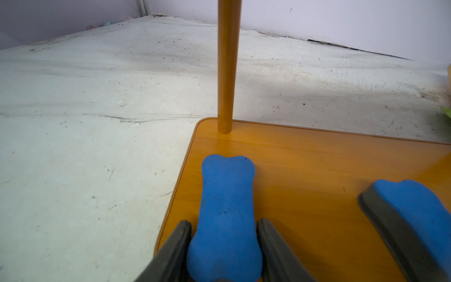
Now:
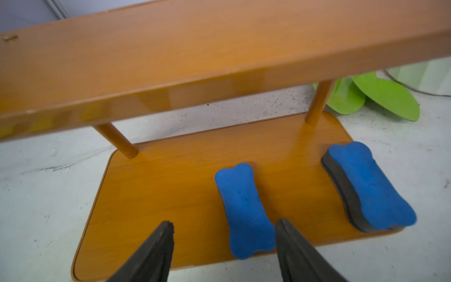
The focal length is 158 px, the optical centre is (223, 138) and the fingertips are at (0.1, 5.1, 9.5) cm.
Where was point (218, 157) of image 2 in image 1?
[344, 164]
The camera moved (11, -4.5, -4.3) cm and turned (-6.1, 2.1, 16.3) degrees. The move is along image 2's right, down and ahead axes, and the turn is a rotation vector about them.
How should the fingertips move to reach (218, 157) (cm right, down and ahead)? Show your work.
Same point in image 1: (344, 164)
Lens distortion: small
Without the rotation = (344, 164) rotated by (6.1, -2.1, -16.3) degrees = (335, 114)
Shift in x = 335 − 218 = 117 px
Pixels from centre = 335 − 223 = 112 px
Depth = (focal length × move right − pixels from centre × move ahead) / shift = (158 × 11 − 112 × (-4.3)) / 117 = (1738 − (-481.6)) / 117 = 2219.6 / 117 = 19.0 cm
Right of the camera = (x − centre x) × depth / focal length = (218 − 223) × 19.0 / 158 = -0.6 cm
Down from the camera = (y − centre y) × depth / focal length = (157 − 138) × 19.0 / 158 = 2.3 cm
Offset = (right, down, depth) − fingertips = (-0.6, 2.3, 19.0) − (0.1, 5.1, 9.5) = (-0.7, -2.8, 9.5) cm
Between the fingers? no
